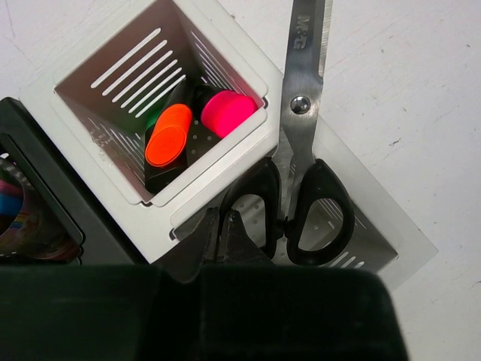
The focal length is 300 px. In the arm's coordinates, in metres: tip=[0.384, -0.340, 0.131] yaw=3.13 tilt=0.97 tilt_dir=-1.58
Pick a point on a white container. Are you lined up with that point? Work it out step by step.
White container: pixel (161, 226)
Spot straight below the gripper: (231, 213)
Error right in the picture ≈ -0.029 m
Error up in the picture ≈ -0.004 m
Picture right, in the arm's axes = (cos(yaw), sin(yaw)) = (cos(3.13), sin(3.13)) = (-1.000, 0.012)
Picture up, in the arm's axes = (-sin(yaw), cos(yaw)) = (-0.012, -1.000)
Move = error right * picture right + error up * picture up = -0.029 * (-1.000, 0.012) + (-0.004) * (-0.012, -1.000) = (0.029, 0.004) m
Goal = tip + move = (0.384, -0.340) + (0.029, 0.004) = (0.413, -0.336) m
Distance to move = sqrt(0.029^2 + 0.004^2) = 0.029 m
Lined up (within 0.02 m)? 0.029 >= 0.02, so no
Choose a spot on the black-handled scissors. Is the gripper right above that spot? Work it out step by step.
Black-handled scissors: pixel (304, 105)
Spot straight below the gripper: (231, 213)
Error right in the picture ≈ 0.032 m
Error up in the picture ≈ 0.039 m
Picture right, in the arm's axes = (cos(yaw), sin(yaw)) = (cos(3.13), sin(3.13)) = (-1.000, 0.012)
Picture up, in the arm's axes = (-sin(yaw), cos(yaw)) = (-0.012, -1.000)
Move = error right * picture right + error up * picture up = 0.032 * (-1.000, 0.012) + 0.039 * (-0.012, -1.000) = (-0.032, -0.039) m
Goal = tip + move = (0.384, -0.340) + (-0.032, -0.039) = (0.352, -0.379) m
Distance to move = sqrt((-0.032)^2 + (-0.039)^2) = 0.050 m
Lined up (within 0.02 m)? 0.050 >= 0.02, so no
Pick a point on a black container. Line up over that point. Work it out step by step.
Black container: pixel (52, 203)
Spot straight below the gripper: (231, 213)
Error right in the picture ≈ -0.081 m
Error up in the picture ≈ 0.006 m
Picture right, in the arm's axes = (cos(yaw), sin(yaw)) = (cos(3.13), sin(3.13)) = (-1.000, 0.012)
Picture up, in the arm's axes = (-sin(yaw), cos(yaw)) = (-0.012, -1.000)
Move = error right * picture right + error up * picture up = -0.081 * (-1.000, 0.012) + 0.006 * (-0.012, -1.000) = (0.081, -0.007) m
Goal = tip + move = (0.384, -0.340) + (0.081, -0.007) = (0.465, -0.347) m
Distance to move = sqrt(0.081^2 + (-0.007)^2) = 0.081 m
Lined up before the move (within 0.02 m)? 0.081 >= 0.02, so no
